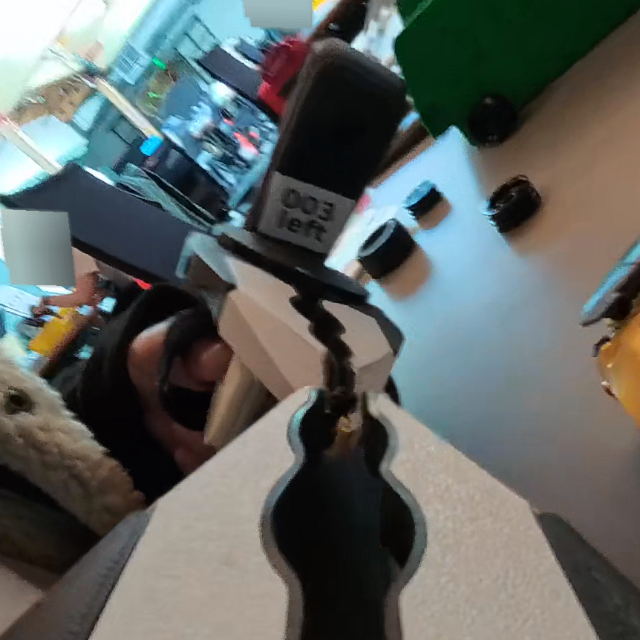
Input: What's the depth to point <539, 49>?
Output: Approximately 47.6 centimeters
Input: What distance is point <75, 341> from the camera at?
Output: Approximately 319.4 centimeters
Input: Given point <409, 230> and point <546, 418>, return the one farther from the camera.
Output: Point <409, 230>
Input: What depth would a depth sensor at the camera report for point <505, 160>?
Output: Approximately 45.6 centimeters
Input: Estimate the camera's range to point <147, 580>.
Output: Approximately 7.8 centimeters
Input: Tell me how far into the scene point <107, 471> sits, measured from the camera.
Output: Approximately 27.9 centimeters
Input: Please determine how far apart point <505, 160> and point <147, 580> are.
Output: Approximately 43.3 centimeters
